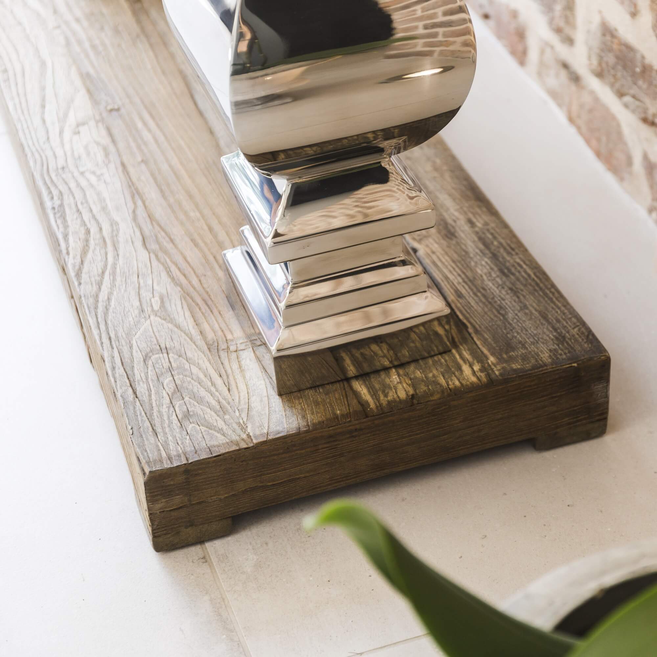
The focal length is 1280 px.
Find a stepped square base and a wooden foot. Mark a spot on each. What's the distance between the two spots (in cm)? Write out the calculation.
Stepped square base: pixel (339, 331), depth ≈ 102.5 cm
Wooden foot: pixel (192, 534), depth ≈ 101.9 cm
Gap in the image plane ≈ 20.1 cm
Depth gap = 102.5 - 101.9 = 0.6 cm
Straight-line distance = sqrt(gap in the image plane^2 + depth gap^2) = sqrt(20.1^2 + 0.6^2) = 20.1 cm
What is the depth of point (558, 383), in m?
1.045
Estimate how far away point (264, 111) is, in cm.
89.3
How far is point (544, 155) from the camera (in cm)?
143.3
